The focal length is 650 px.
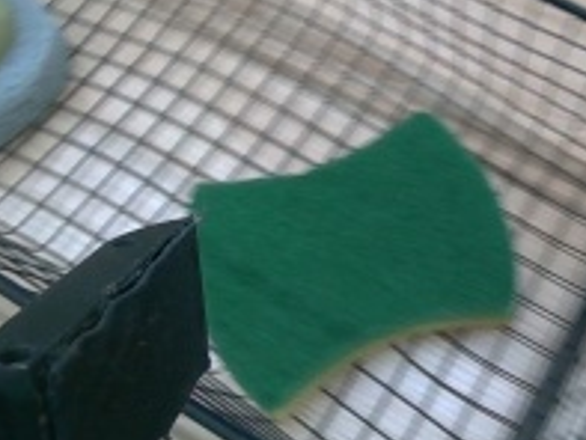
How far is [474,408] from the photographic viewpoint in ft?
0.667

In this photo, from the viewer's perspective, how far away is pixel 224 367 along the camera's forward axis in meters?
0.223

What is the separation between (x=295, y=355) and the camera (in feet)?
0.719

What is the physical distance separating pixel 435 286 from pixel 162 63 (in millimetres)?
144

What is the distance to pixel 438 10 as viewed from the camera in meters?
0.266

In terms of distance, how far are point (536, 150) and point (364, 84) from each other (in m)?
0.073

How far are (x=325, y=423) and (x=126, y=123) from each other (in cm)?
13.8

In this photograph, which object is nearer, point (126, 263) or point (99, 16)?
point (126, 263)

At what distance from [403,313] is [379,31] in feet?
0.396

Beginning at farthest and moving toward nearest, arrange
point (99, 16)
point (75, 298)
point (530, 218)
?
point (99, 16) > point (530, 218) > point (75, 298)

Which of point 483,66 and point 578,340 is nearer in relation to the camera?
point 578,340

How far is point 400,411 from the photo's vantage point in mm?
207

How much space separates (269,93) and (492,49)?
0.092m

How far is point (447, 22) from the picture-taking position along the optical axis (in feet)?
0.863

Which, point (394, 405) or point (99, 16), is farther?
point (99, 16)

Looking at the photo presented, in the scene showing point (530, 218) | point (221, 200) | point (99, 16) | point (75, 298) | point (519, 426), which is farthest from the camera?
point (99, 16)

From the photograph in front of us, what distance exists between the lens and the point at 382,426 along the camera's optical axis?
0.678 ft

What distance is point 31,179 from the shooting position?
10.34 inches

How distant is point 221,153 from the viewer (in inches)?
10.02

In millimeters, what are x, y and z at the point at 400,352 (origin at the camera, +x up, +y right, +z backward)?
(-44, 36, -214)

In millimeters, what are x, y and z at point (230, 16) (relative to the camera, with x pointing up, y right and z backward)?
(86, -25, -280)

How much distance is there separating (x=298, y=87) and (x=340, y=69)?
0.018 m

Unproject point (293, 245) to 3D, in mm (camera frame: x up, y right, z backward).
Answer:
(-9, 1, -234)
